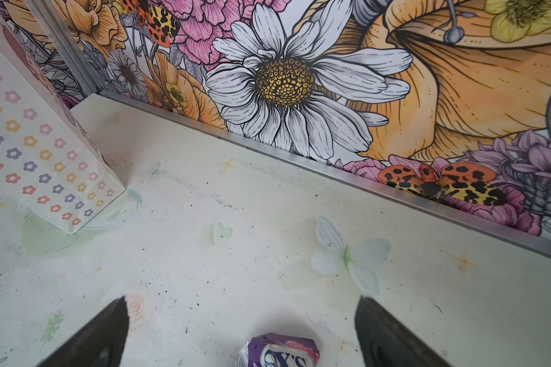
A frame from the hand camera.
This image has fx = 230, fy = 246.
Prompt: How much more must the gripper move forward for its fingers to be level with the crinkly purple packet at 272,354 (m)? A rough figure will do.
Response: 0.07

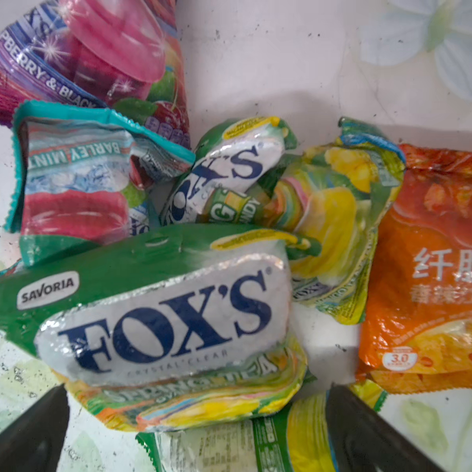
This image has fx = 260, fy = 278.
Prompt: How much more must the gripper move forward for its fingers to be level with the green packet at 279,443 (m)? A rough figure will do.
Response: 0.02

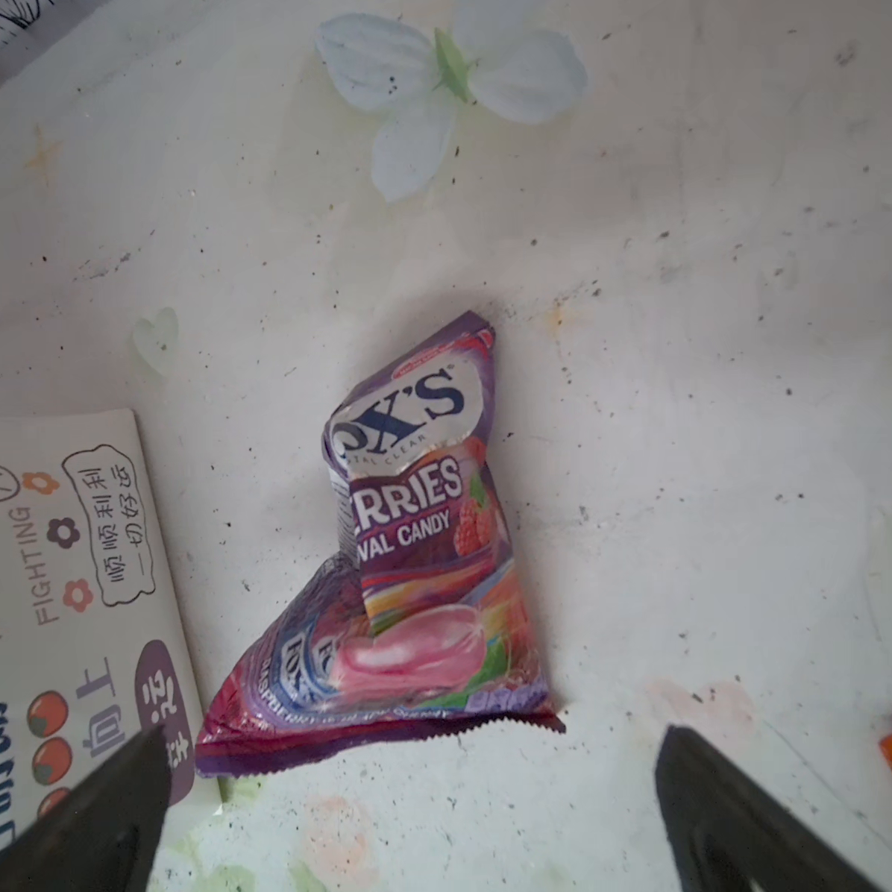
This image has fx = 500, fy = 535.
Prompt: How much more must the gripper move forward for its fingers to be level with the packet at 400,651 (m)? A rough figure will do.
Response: 0.04

